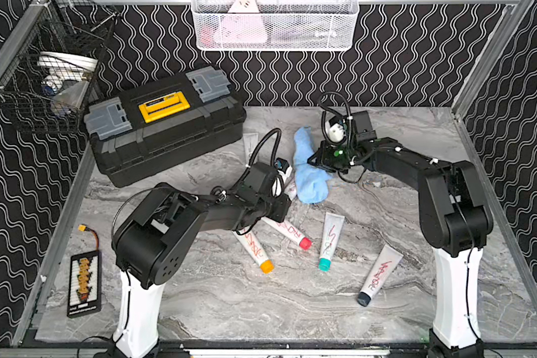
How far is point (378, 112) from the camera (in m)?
1.225
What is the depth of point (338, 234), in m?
0.942
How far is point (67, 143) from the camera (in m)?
1.068
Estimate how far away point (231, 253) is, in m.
0.922
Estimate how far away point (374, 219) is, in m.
0.977
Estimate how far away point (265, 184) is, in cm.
81.1
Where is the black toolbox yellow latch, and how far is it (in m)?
(160, 127), 0.963 m
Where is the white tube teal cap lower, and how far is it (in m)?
(333, 222), 0.962 m
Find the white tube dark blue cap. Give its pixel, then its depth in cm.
(389, 257), 91.0 cm
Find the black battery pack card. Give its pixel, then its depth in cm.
(85, 299), 83.9 cm
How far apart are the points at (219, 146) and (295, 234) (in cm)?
36.3
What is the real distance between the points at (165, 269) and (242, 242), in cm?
41.2
